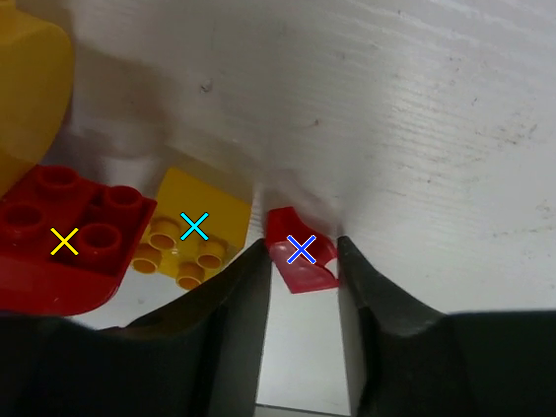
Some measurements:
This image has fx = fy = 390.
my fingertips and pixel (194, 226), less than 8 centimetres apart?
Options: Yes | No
Yes
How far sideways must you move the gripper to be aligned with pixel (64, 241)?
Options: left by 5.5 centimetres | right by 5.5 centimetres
left by 5.5 centimetres
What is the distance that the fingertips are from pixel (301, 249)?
1.1 centimetres
